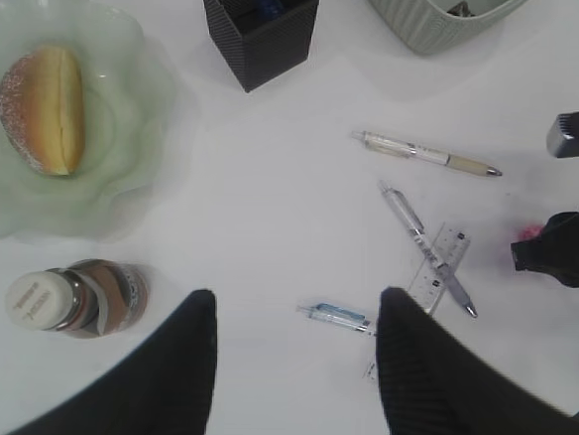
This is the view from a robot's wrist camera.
To aim the arm at the black pen holder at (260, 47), jog it 2.7 cm left and 4.3 cm up.
To aim the arm at the bread, jog it 20.6 cm left and 0.7 cm up.
Looking down the gripper's axis, the fingertips are behind the grey pen at (399, 204) by 31.8 cm.
To grasp the bottle, the jaws have to slide left.
To grasp the grey pen at (399, 204), the jaws have to slide right.
